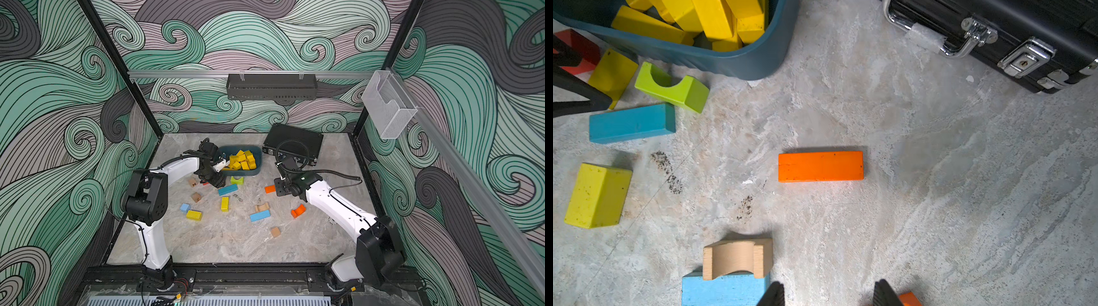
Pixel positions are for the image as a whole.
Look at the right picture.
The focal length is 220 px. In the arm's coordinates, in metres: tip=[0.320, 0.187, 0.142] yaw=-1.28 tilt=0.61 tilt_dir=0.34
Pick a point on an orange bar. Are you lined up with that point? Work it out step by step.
Orange bar: at (821, 166)
Going straight down, the gripper lands at: (827, 240)
Offset right in the image: about -0.005 m
Offset up in the image: about 0.073 m
Image right, in the arm's axes = (cos(yaw), sin(yaw)) = (cos(-1.28), sin(-1.28)) = (0.287, -0.958)
Image up, in the arm's axes = (-sin(yaw), cos(yaw)) = (0.958, 0.287)
Move = offset right * image right + offset up * image up = -0.005 * (0.287, -0.958) + 0.073 * (0.958, 0.287) = (0.068, 0.026) m
Target = tip + move = (0.320, 0.187) + (0.068, 0.026) = (0.388, 0.213) m
Length of the move = sqrt(0.068^2 + 0.026^2) = 0.073 m
Lined up (within 0.02 m)? 0.073 >= 0.02, so no
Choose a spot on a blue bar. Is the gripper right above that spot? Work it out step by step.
Blue bar: at (724, 292)
Going straight down, the gripper lands at: (827, 240)
Offset right in the image: about -0.103 m
Offset up in the image: about -0.047 m
Image right, in the arm's axes = (cos(yaw), sin(yaw)) = (cos(-1.28), sin(-1.28)) = (0.287, -0.958)
Image up, in the arm's axes = (-sin(yaw), cos(yaw)) = (0.958, 0.287)
Move = offset right * image right + offset up * image up = -0.103 * (0.287, -0.958) + (-0.047) * (0.958, 0.287) = (-0.075, 0.085) m
Target = tip + move = (0.320, 0.187) + (-0.075, 0.085) = (0.245, 0.272) m
Length of the move = sqrt((-0.075)^2 + 0.085^2) = 0.113 m
Lined up (within 0.02 m)? 0.113 >= 0.02, so no
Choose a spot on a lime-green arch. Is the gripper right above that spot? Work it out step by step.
Lime-green arch: at (672, 89)
Going straight down, the gripper lands at: (827, 240)
Offset right in the image: about -0.163 m
Offset up in the image: about 0.148 m
Image right, in the arm's axes = (cos(yaw), sin(yaw)) = (cos(-1.28), sin(-1.28)) = (0.287, -0.958)
Image up, in the arm's axes = (-sin(yaw), cos(yaw)) = (0.958, 0.287)
Move = offset right * image right + offset up * image up = -0.163 * (0.287, -0.958) + 0.148 * (0.958, 0.287) = (0.095, 0.199) m
Target = tip + move = (0.320, 0.187) + (0.095, 0.199) = (0.415, 0.386) m
Length of the move = sqrt(0.095^2 + 0.199^2) = 0.221 m
Lined up (within 0.02 m)? 0.221 >= 0.02, so no
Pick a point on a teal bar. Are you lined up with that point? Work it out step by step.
Teal bar: at (632, 122)
Going straight down, the gripper lands at: (827, 240)
Offset right in the image: about -0.216 m
Offset up in the image: about 0.119 m
Image right, in the arm's axes = (cos(yaw), sin(yaw)) = (cos(-1.28), sin(-1.28)) = (0.287, -0.958)
Image up, in the arm's axes = (-sin(yaw), cos(yaw)) = (0.958, 0.287)
Move = offset right * image right + offset up * image up = -0.216 * (0.287, -0.958) + 0.119 * (0.958, 0.287) = (0.052, 0.241) m
Target = tip + move = (0.320, 0.187) + (0.052, 0.241) = (0.372, 0.428) m
Length of the move = sqrt(0.052^2 + 0.241^2) = 0.247 m
Lined up (within 0.02 m)? 0.247 >= 0.02, so no
